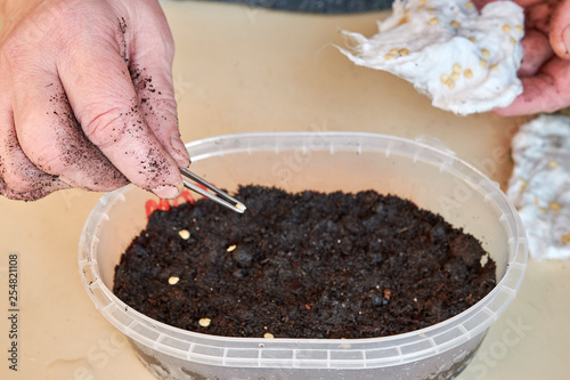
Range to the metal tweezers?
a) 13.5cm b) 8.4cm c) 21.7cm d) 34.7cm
d
